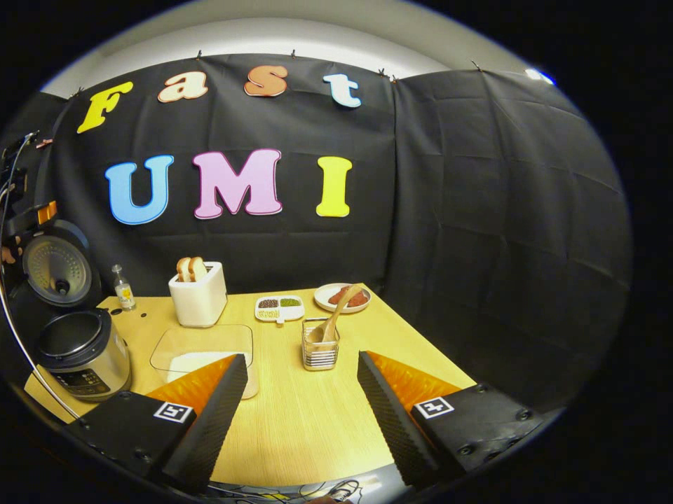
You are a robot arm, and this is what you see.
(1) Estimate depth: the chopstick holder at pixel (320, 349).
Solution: 42.7 cm
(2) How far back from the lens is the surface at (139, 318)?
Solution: 51.2 cm
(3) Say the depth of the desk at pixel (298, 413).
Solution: 30.2 cm
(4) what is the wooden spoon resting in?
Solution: a small wire-sided basket
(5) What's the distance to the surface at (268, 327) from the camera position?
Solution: 59.9 cm
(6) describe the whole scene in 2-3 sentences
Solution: A light wood table holds a rice cooker with its lid open, a small bottle, a white toaster with bread, a clear bin, a divided dish, a plate of reddish food and a basket with a wooden spoon. Black curtains hang behind and to the right, with colorful cutout letters on the back one. Two black and orange gripper jaws with square markers reach in from the bottom.
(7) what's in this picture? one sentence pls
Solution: A fisheye view of a gripper's two jaws over a light wooden table with kitchen items, in front of a black curtain with colorful letters on it.
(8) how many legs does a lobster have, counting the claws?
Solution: A lobster has ten legs, counting the pair with the big claws.
